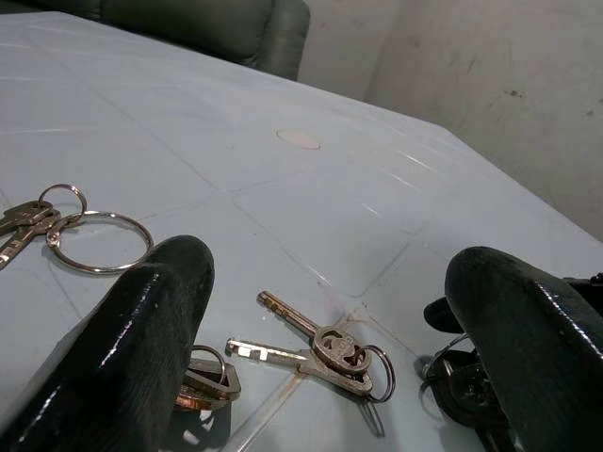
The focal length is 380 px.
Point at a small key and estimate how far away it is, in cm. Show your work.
Pixel: (302, 360)
Opposite edges: (229, 339), (371, 384)
Apparent size = sqrt((371 - 229)**2 + (384 - 339)**2) = 149 px
True size ~ 6.0 cm
Depth = focal length * true size / apparent size = 380 * 6.0 / 149 = 15.3 cm
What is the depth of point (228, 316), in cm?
16.0
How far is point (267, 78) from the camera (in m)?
0.681
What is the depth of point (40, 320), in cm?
13.0
